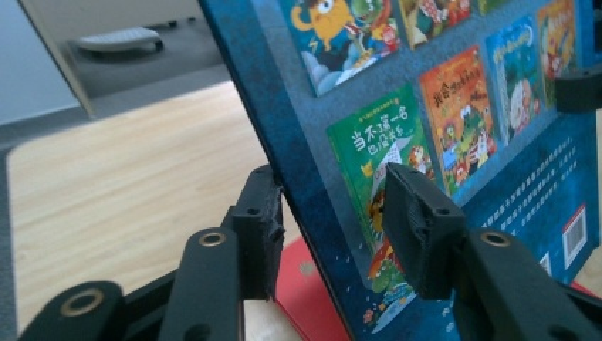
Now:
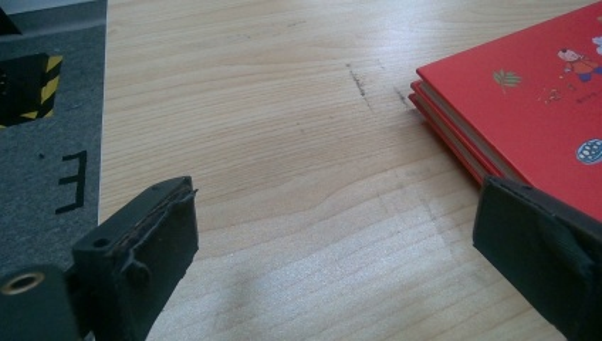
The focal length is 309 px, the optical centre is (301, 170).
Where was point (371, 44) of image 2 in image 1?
hidden
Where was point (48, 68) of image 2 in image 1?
out of view
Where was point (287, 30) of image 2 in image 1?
[172, 226]
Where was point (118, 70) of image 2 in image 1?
[30, 298]
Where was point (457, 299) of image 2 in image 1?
out of view
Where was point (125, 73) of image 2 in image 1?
[37, 300]
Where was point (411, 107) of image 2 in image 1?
hidden
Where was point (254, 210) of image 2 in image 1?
out of view
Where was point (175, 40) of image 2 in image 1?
[80, 255]
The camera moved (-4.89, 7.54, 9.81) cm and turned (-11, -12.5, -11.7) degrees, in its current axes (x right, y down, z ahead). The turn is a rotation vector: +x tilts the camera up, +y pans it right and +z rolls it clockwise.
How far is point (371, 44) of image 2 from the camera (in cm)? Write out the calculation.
Match in image 1: hidden, so can't triangulate
Estimated depth: about 20.8 cm
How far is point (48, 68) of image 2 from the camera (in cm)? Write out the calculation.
Match in image 1: out of view, so can't triangulate
Estimated depth: about 111.0 cm
